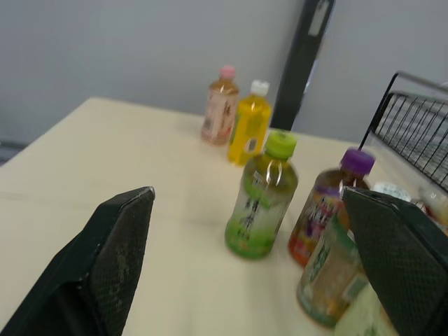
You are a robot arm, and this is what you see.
Input: If this picture were rotated 180 degrees, would the purple cap at (x=357, y=161) end up to the right or left of the pink-capped bottle at (x=222, y=91)?
A: left
B: right
Output: A
Input: From the camera's view, which of left or right makes the statement 'the purple cap at (x=357, y=161) lies to the ___ of the pink-capped bottle at (x=222, y=91)' untrue?
A: right
B: left
Output: B
Input: A shout from the camera bounces off each object. Which of the pink-capped bottle at (x=222, y=91) or the green-capped bottle at (x=269, y=180) sends its echo back slower?
A: the green-capped bottle
B: the pink-capped bottle
Output: B
Input: A scan reads the image's pixels row by row starting from the top. Which does it reach first, the white cap at (x=260, y=87) or the purple cap at (x=357, y=161)?
A: the white cap
B: the purple cap
Output: A
Input: If you convert top-origin pixel y to y-up coordinates using y' = height - y, which has the larger y', the pink-capped bottle at (x=222, y=91) or the green-capped bottle at (x=269, y=180)?
A: the green-capped bottle
B: the pink-capped bottle
Output: B
